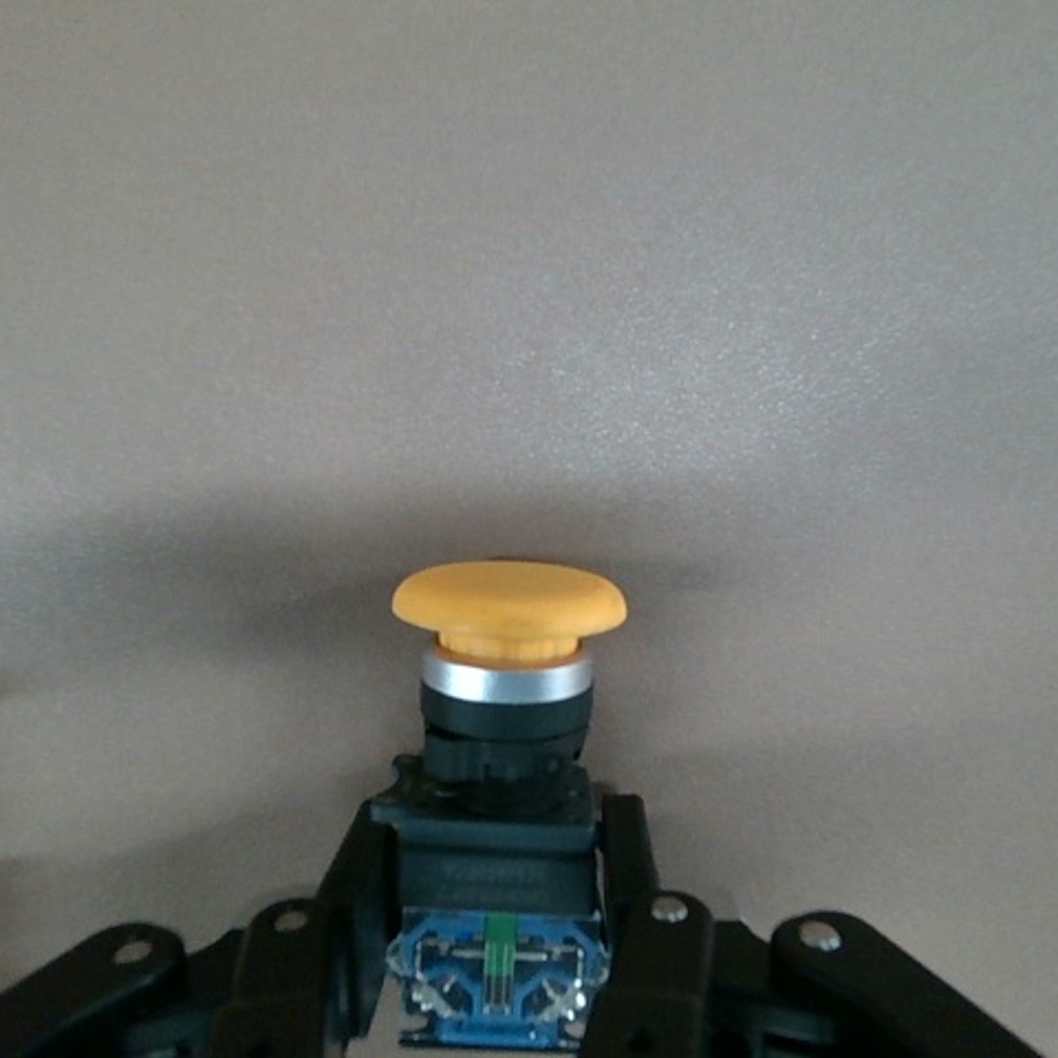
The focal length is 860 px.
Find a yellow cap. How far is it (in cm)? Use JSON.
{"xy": [510, 616], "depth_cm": 13.9}
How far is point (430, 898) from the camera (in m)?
0.138
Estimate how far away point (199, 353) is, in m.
0.158
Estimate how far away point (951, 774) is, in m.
0.167
